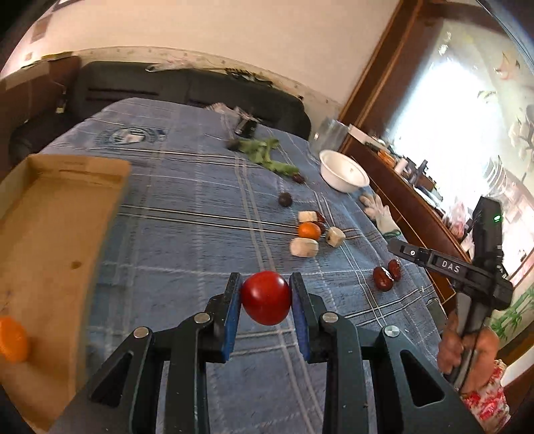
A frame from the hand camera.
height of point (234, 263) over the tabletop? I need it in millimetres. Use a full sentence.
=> Relative to the tabletop, the height of point (234, 263) is 0 mm.
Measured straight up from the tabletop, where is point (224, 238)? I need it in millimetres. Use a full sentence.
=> Relative to the tabletop, the height of point (224, 238) is 0 mm.
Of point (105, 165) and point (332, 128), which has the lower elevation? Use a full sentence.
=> The one that's lower is point (105, 165).
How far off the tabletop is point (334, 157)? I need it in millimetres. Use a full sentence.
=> Measured up from the tabletop, point (334, 157) is at 51 mm.
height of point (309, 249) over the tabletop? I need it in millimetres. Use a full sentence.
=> Relative to the tabletop, the height of point (309, 249) is 19 mm.
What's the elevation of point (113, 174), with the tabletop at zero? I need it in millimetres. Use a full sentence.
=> Relative to the tabletop, the height of point (113, 174) is 17 mm.
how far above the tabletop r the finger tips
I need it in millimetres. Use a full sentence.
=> The tool tip's height over the tabletop is 76 mm.
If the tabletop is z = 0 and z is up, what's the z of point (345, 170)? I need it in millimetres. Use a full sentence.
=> Relative to the tabletop, the height of point (345, 170) is 36 mm.
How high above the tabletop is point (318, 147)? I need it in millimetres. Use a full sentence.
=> Point (318, 147) is 40 mm above the tabletop.
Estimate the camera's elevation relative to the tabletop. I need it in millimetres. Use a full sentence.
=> The camera is 181 mm above the tabletop.
